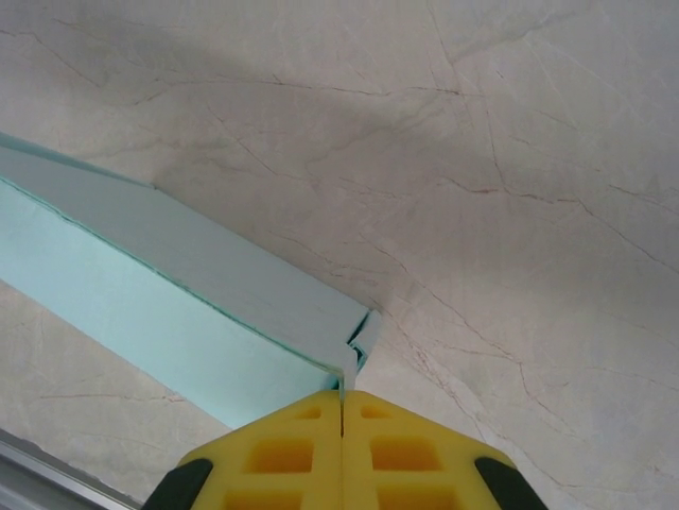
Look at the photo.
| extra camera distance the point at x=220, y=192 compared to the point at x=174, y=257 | 9.6 centimeters |
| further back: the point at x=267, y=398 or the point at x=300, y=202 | the point at x=300, y=202 |
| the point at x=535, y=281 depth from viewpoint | 21.0 centimeters |
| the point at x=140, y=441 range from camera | 24.1 centimeters |
